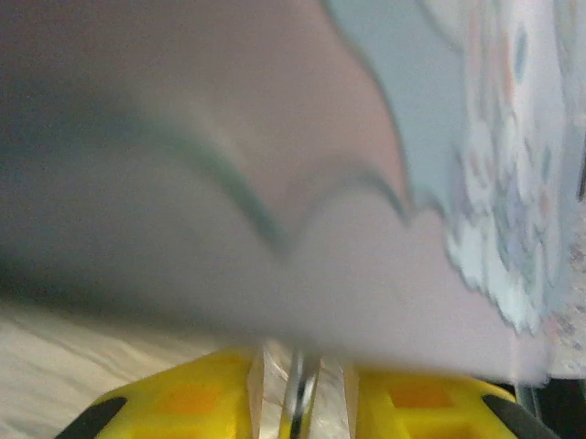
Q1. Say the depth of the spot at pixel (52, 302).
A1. 0.074 metres

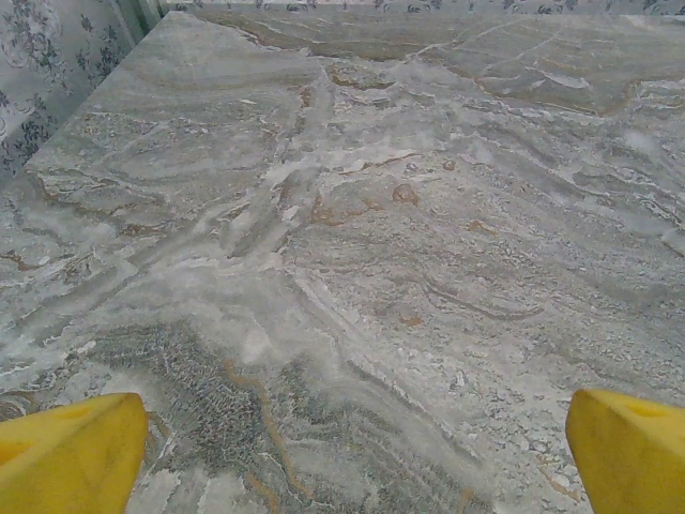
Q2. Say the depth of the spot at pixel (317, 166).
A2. 0.242 metres

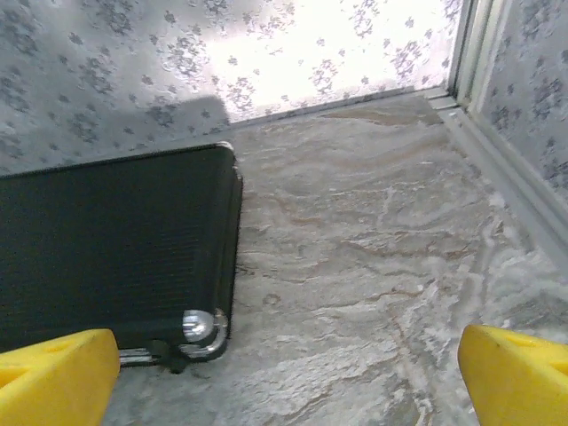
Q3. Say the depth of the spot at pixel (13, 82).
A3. 0.436 metres

